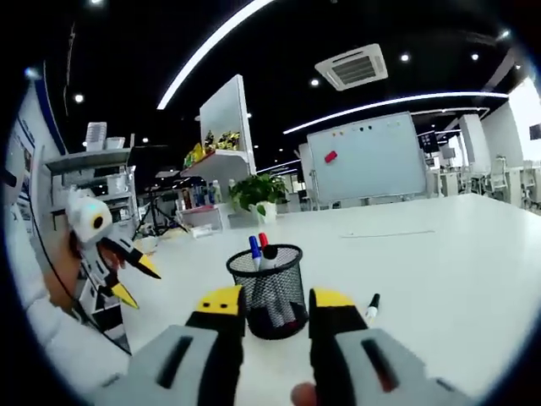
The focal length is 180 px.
Q: Relative to point <418, 285>, how far back does point <364, 107> sit?
A: 3.00 m
Q: Report the depth value at point <349, 250>.
A: 0.40 m
Q: Give the 3D distance separating point <374, 192> and point <349, 250>.
A: 0.98 m
Q: Depth estimate for point <374, 192>, please.
A: 1.20 m
Q: I want the depth gap: how far behind point <319, 172> is point <363, 102>?
A: 1.71 m
Q: Let me know the depth of point <300, 160>.
A: 5.50 m
